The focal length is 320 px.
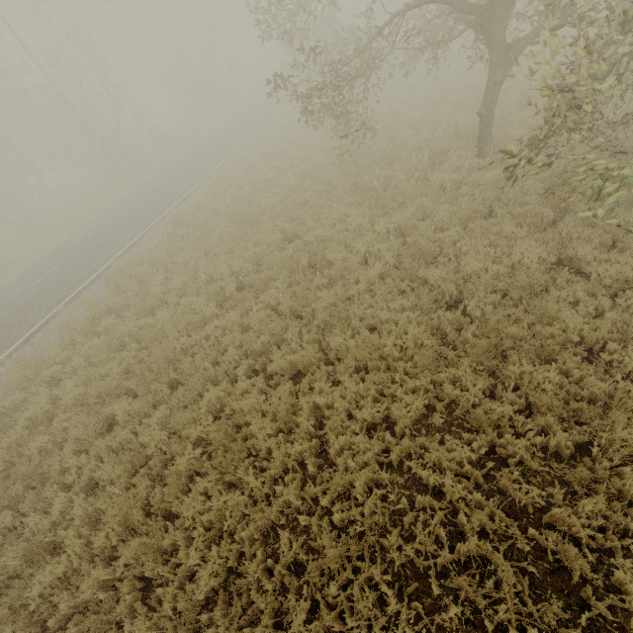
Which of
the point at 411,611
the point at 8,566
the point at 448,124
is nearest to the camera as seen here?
the point at 411,611

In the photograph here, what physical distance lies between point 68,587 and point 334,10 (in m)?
28.9

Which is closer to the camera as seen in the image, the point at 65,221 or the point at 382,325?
the point at 382,325

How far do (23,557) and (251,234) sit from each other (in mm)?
9663

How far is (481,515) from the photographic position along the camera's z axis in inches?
144

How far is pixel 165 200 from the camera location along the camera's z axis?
1758 cm

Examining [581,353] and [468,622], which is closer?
[468,622]

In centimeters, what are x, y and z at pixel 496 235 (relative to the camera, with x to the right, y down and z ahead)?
(410, -184, 723)

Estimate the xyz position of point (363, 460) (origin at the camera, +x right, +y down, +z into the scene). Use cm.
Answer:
(72, 219, 482)

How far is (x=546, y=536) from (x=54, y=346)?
42.8ft

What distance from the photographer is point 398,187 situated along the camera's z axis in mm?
10266

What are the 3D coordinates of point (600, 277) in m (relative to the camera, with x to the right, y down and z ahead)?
(5.09, -0.70, 5.67)

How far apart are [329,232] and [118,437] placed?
24.4ft

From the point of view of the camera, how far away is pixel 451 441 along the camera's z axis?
14.9ft

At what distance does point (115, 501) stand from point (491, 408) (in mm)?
6525

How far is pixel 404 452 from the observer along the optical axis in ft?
16.3

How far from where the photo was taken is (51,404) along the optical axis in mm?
8344

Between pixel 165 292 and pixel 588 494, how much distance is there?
11.1m

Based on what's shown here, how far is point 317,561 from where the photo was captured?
13.5 feet

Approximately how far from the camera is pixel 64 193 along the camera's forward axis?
2845 cm

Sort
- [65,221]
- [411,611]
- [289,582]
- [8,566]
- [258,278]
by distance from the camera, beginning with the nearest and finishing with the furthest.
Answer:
[411,611], [289,582], [8,566], [258,278], [65,221]

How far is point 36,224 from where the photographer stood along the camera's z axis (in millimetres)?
22328

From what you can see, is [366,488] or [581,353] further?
[581,353]
